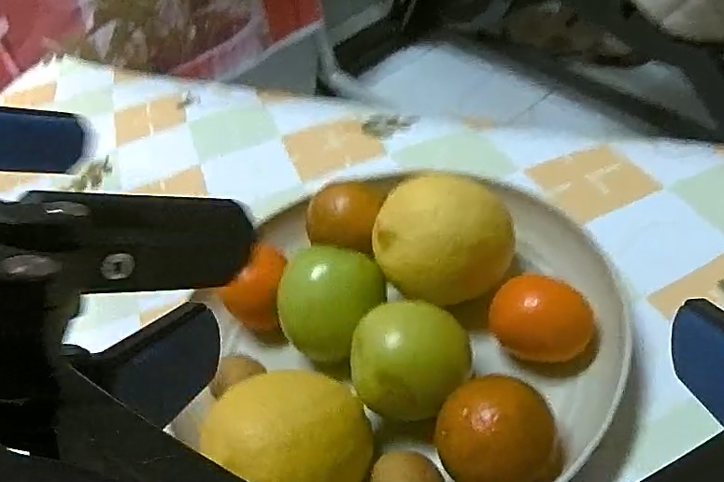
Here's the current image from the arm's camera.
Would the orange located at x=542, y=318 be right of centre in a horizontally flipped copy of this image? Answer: no
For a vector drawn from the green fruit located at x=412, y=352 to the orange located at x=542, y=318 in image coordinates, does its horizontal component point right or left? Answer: right
